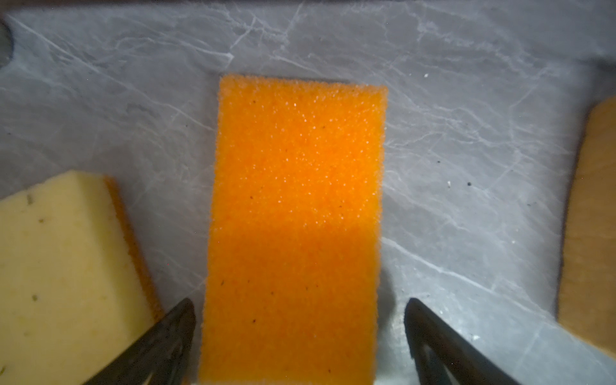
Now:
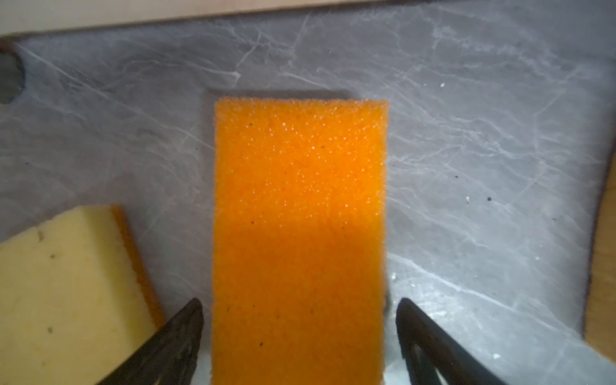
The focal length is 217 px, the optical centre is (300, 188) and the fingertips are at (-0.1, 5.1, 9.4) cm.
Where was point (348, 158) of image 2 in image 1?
[347, 139]
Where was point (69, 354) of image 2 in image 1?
[54, 324]
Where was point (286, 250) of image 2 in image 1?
[284, 226]
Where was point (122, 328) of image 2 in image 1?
[112, 297]
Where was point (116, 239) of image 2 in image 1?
[109, 209]
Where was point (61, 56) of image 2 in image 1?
[53, 29]
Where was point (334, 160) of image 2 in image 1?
[334, 140]
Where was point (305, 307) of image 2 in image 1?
[300, 283]
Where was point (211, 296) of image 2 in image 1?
[202, 271]
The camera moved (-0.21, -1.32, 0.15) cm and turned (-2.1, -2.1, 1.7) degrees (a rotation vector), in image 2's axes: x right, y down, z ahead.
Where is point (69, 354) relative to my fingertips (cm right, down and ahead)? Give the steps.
In image 1: (54, 324)
Lens distortion: small
Corrected for the turn = (54, 324) rotated by (2.1, 2.1, -1.7) degrees = (80, 315)
Shift in y = 315 - 354 = -39 px
Pixels from centre = 315 - 188 = 127 px
Depth = (focal length * move down - pixels from centre * move ahead) / shift = (217 * (-1.32) - 127 * 0.15) / (-39) = (-286.44 - 19.05) / (-39) = -305.49 / (-39) = 7.8 cm
Right of the camera: about -8.4 cm
Down from the camera: about 5.6 cm
Offset = (right, down, depth) - fingertips = (-8.4, 5.6, 7.8) - (-0.1, 5.1, 9.4) = (-8.3, 0.5, -1.6) cm
Would the fingertips close on that exact spot? no
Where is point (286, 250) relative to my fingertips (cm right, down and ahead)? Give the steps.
In image 1: (284, 226)
Lens distortion: small
Corrected for the turn = (284, 226) rotated by (2.1, 2.1, -1.7) degrees = (293, 218)
Shift in y = 218 - 250 = -32 px
Pixels from centre = 218 - 188 = 30 px
Depth = (focal length * move down - pixels from centre * move ahead) / shift = (217 * (-1.32) - 30 * 0.15) / (-32) = (-286.44 - 4.5) / (-32) = -290.94 / (-32) = 9.1 cm
Right of the camera: about -0.6 cm
Down from the camera: about 2.4 cm
Offset = (right, down, depth) - fingertips = (-0.6, 2.4, 9.1) - (-0.1, 5.1, 9.4) = (-0.5, -2.7, -0.3) cm
Would the fingertips close on that exact spot? no
